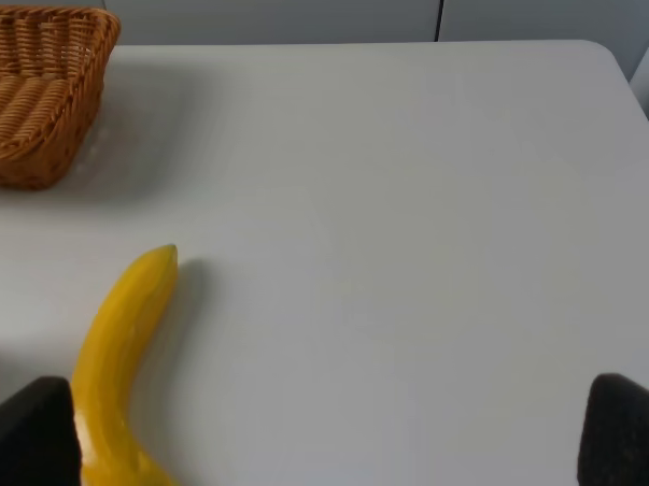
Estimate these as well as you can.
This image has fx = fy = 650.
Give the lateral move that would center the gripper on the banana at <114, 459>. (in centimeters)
9.7 centimeters to the left
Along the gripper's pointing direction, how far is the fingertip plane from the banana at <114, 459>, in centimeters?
17.4 centimeters
